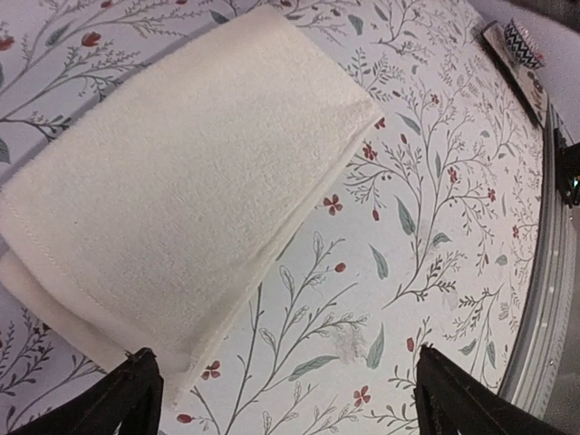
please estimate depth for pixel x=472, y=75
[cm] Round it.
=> 35
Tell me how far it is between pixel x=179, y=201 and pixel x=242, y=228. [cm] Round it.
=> 4
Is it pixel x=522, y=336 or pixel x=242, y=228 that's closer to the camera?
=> pixel x=242, y=228
